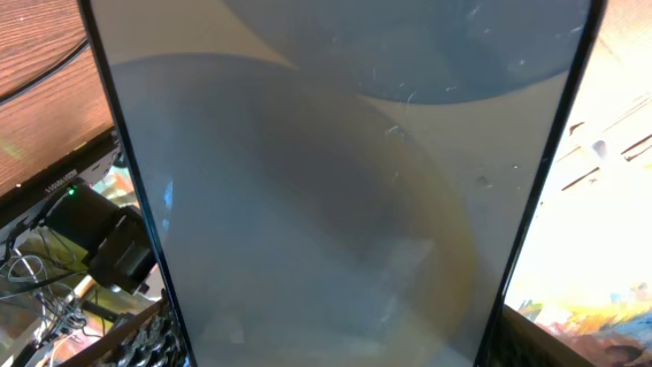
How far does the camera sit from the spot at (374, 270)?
Depth: 8.1 centimeters.
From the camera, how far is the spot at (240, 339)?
Roughly 9.2 centimeters.
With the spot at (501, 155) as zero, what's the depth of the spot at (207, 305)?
That's about 2.0 centimeters.
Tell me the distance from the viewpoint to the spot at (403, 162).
Its depth is about 6.9 centimeters.
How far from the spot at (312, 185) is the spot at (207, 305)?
About 4.0 centimeters.
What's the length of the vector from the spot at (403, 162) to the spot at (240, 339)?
5.9 centimeters
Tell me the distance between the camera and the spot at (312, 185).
7.3 centimeters.
